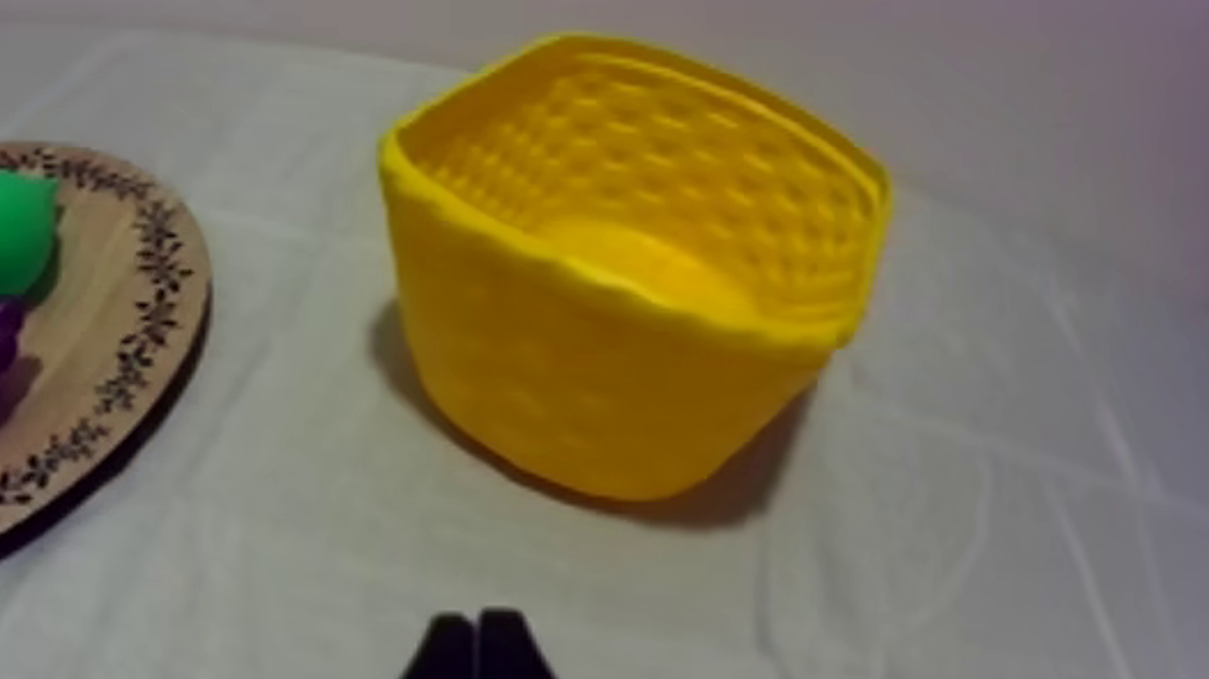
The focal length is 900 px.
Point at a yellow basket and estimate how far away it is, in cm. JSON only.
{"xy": [639, 217], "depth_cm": 47.2}
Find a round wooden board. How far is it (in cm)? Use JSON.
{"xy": [111, 327], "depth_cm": 35.2}
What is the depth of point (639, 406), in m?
0.299
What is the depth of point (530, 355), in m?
0.299
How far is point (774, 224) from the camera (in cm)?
43.5
